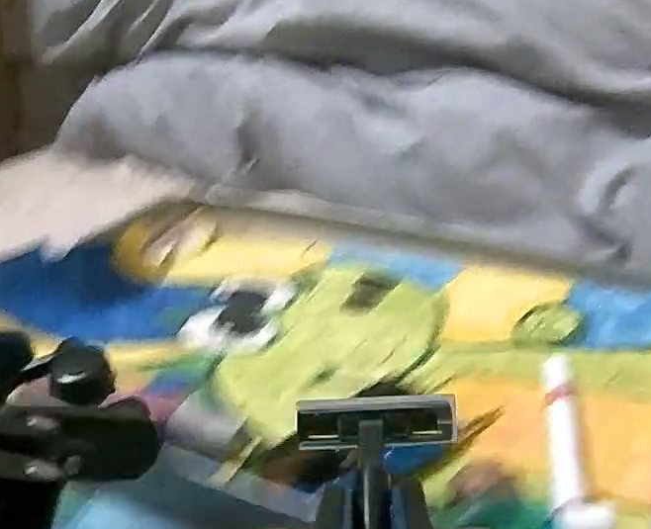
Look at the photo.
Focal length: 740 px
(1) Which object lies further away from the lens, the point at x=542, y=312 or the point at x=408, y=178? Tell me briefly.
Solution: I think the point at x=408, y=178.
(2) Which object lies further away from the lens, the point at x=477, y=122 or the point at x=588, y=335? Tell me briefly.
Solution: I think the point at x=477, y=122.
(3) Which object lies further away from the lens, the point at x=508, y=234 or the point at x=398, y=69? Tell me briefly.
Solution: I think the point at x=398, y=69.
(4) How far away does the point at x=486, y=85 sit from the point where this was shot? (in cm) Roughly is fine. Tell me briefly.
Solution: Looks like 47 cm.
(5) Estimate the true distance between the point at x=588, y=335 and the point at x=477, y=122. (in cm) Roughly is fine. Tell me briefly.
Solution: Close to 16 cm.
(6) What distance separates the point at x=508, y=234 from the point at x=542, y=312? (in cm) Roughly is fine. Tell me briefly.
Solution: I get 7 cm.
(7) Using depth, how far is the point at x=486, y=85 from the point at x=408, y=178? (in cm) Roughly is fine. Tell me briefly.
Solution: About 8 cm, straight-line.
